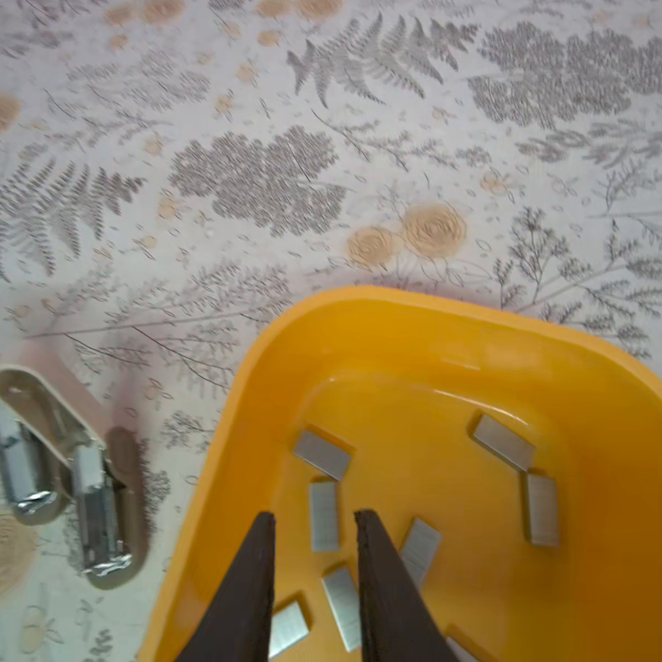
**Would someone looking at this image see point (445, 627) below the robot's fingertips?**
yes

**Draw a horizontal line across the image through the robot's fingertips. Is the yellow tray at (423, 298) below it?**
no

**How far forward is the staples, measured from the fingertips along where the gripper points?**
approximately 7.5cm

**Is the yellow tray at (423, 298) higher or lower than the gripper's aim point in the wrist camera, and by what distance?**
up 2.9cm

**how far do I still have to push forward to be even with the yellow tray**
approximately 7.2cm

